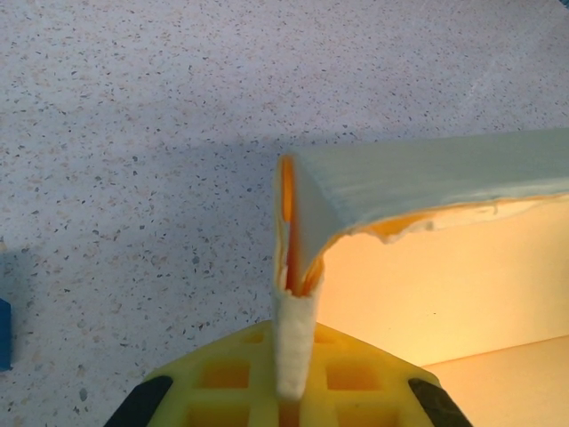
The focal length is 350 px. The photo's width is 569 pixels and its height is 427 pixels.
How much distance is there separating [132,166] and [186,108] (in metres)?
0.067

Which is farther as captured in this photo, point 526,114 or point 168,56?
point 526,114

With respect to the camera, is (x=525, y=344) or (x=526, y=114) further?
(x=526, y=114)

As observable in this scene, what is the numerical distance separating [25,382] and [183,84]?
0.221 metres

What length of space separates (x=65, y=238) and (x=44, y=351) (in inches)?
2.41

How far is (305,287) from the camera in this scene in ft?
0.202

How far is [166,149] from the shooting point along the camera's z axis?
0.243m

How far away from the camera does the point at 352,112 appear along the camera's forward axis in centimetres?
30.8

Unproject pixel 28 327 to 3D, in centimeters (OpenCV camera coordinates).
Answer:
(-12.9, 5.8, 17.2)

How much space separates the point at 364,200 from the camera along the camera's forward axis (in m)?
0.063

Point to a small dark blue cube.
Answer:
(3, 334)

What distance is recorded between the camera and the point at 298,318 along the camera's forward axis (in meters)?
0.060

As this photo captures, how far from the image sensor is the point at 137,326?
184 mm

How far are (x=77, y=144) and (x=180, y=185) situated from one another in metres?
0.074

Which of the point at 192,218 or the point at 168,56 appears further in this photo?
the point at 168,56

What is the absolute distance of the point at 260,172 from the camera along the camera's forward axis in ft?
0.828

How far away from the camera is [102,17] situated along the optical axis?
0.293 m

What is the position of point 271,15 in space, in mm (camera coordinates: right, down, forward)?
(-13, -202, 352)

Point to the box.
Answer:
[444, 268]
